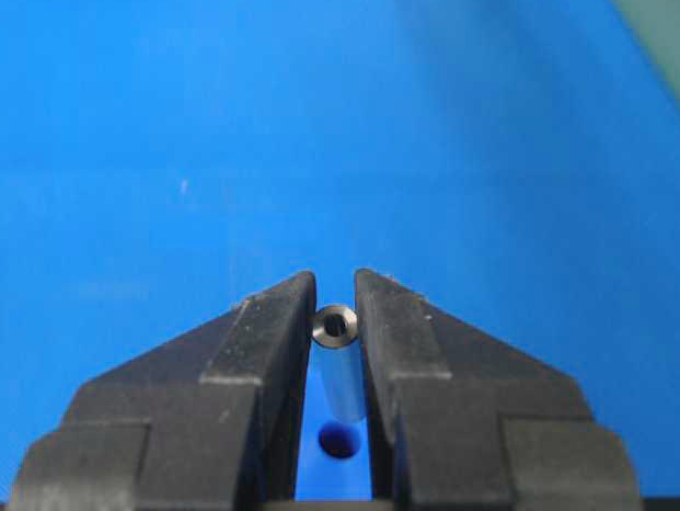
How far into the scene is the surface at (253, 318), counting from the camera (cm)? 11.2
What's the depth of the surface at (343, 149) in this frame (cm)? 30.9
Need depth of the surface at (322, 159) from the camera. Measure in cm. 30.5
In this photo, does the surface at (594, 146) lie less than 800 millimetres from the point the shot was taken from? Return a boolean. True
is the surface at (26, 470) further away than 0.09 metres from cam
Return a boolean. False
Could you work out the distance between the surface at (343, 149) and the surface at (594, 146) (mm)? 113
